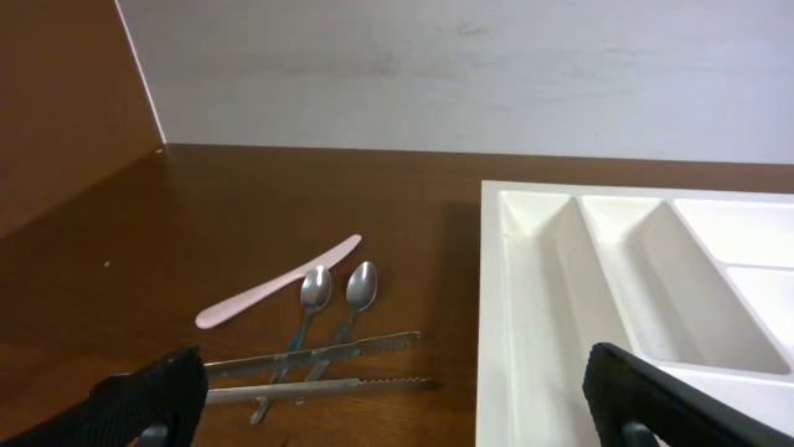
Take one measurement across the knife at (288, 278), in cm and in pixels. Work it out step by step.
Physical size ≈ 16.5 cm
Edge pixels: (196, 324), (357, 244)
Size in the image = √((357 − 196)² + (324 − 244)²) = 180 px
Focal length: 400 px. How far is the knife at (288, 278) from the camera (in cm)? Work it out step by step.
Depth = focal length × physical size / size in the image = 400 × 16.5 / 180 = 36.7 cm
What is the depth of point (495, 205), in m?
0.39
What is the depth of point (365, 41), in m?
0.55
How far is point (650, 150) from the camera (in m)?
0.56
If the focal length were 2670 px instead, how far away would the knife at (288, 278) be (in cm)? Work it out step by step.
Depth = focal length × physical size / size in the image = 2670 × 16.5 / 180 = 244.8 cm
